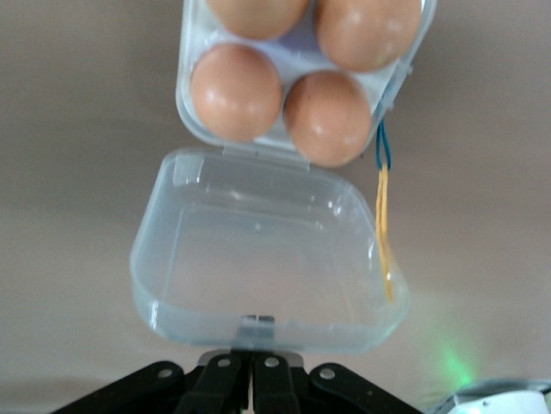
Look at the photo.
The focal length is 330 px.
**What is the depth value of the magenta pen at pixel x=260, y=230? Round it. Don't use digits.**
Not in frame.

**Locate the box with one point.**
x=293, y=65

